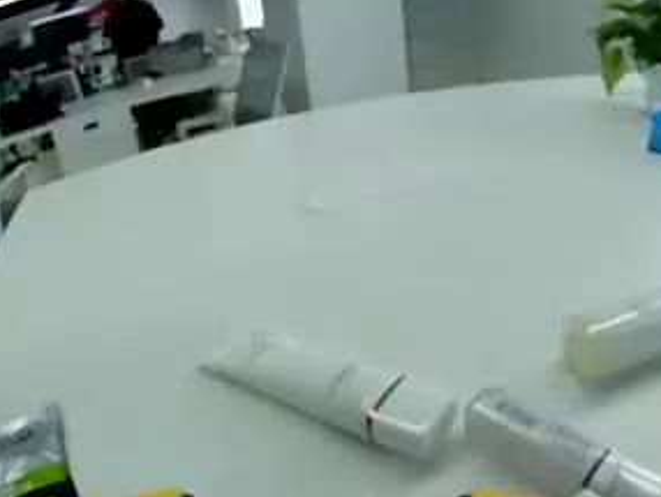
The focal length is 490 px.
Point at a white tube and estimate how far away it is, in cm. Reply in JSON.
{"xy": [394, 410], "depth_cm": 25.8}
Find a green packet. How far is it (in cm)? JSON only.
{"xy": [8, 495], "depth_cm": 24.5}
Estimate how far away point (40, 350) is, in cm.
39.1
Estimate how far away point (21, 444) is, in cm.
28.4
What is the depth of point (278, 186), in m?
0.686
